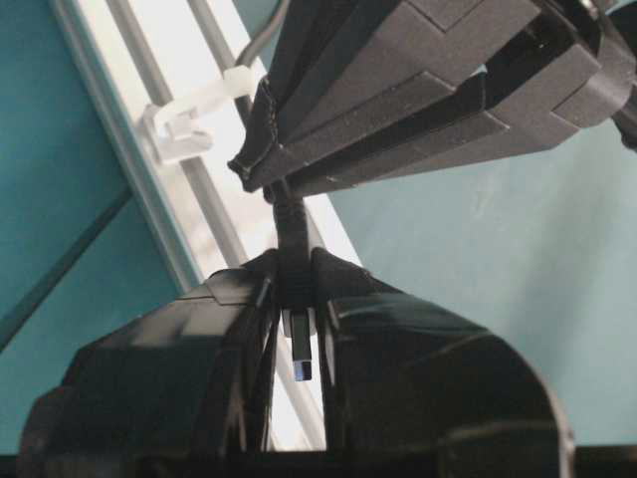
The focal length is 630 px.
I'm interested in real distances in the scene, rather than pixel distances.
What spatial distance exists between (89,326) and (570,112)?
161 mm

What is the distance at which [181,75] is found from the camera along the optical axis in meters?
0.217

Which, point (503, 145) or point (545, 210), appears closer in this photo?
point (503, 145)

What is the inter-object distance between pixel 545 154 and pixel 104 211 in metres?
0.219

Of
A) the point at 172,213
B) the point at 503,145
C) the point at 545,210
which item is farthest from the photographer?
the point at 545,210

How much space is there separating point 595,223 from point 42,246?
0.259 meters

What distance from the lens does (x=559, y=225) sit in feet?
1.016

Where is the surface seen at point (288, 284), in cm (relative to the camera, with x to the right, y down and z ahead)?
(-0.5, 1.2, 15.6)

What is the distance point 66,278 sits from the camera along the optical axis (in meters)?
0.212

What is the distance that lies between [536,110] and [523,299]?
0.595 feet

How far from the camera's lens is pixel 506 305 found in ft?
0.923

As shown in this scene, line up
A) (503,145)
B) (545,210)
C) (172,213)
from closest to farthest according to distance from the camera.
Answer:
(503,145), (172,213), (545,210)

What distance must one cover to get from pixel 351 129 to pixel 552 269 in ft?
0.699

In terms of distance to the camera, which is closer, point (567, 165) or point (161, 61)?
point (161, 61)

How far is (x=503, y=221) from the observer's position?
0.971 ft

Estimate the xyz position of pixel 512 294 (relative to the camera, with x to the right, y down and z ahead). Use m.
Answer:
(0.092, 0.027, 0.285)

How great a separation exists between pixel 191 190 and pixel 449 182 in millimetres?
132

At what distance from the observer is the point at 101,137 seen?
0.763 feet

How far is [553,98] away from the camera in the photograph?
0.389ft

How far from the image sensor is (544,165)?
0.319m

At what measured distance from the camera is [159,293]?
223 mm

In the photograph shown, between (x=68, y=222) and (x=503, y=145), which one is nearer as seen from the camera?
(x=503, y=145)

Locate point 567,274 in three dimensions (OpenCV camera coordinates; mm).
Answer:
(124, 19, 302)
